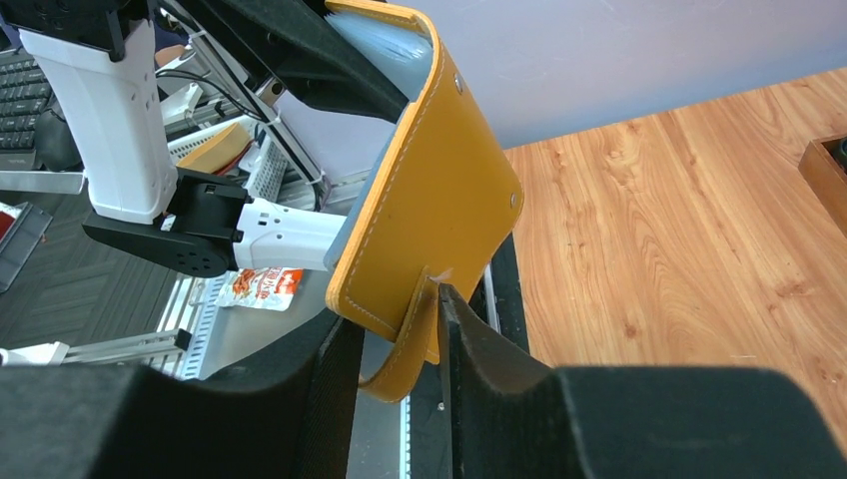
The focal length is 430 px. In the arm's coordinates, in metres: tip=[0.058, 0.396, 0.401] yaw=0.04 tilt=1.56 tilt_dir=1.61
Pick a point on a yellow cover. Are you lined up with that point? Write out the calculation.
Yellow cover: at (442, 207)
Going straight down, the gripper lands: below the picture
Gap right in the picture ≈ 0.021 m
Gap up in the picture ≈ 0.011 m
Picture right, in the arm's axes = (cos(yaw), sin(yaw)) = (cos(0.04), sin(0.04)) = (0.999, 0.040)
Picture up, in the arm's axes = (-sin(yaw), cos(yaw)) = (-0.040, 0.999)
Move = gap right * picture right + gap up * picture up = 0.021 * (0.999, 0.040) + 0.011 * (-0.040, 0.999) = (0.021, 0.012) m
New position = tip + move = (0.058, 0.396) + (0.021, 0.012) = (0.079, 0.408) m
Distance to move = sqrt(0.021^2 + 0.012^2) = 0.024 m
Lined up (within 0.02 m)? 0.024 >= 0.02, so no
